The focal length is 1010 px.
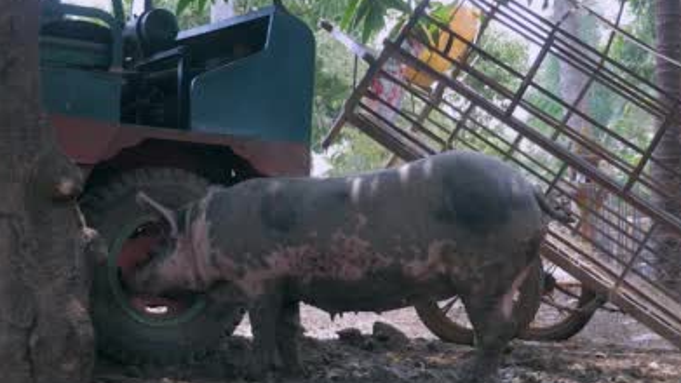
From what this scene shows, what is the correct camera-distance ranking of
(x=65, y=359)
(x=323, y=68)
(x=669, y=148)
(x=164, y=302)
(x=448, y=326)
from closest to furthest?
(x=65, y=359) → (x=164, y=302) → (x=448, y=326) → (x=669, y=148) → (x=323, y=68)

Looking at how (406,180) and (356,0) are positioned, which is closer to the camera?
(406,180)

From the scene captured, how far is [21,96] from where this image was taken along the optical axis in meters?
4.51

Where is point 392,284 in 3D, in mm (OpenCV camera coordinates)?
(259, 461, 4983)

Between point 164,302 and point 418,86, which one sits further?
point 418,86

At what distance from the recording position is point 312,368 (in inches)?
218

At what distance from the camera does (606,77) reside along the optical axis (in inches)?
269

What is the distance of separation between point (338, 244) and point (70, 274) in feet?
4.08

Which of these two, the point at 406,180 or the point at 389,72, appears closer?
the point at 406,180

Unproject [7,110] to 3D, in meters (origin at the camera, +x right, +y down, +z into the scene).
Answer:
(-1.45, -0.35, 4.47)

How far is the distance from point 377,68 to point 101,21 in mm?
1814

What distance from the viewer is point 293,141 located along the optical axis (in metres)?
5.92

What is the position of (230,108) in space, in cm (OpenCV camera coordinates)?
(-61, -46, 569)

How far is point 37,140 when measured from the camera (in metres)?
4.55

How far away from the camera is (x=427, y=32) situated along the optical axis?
6.81 m

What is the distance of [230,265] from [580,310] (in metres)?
2.83

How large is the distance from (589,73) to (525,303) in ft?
5.60

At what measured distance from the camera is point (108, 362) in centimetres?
535

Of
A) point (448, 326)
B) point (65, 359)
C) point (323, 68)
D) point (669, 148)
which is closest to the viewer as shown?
point (65, 359)

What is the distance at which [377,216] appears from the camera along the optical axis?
4868mm

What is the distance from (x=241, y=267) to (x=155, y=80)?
163cm

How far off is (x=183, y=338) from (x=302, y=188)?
1.08m

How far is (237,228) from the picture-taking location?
507 cm
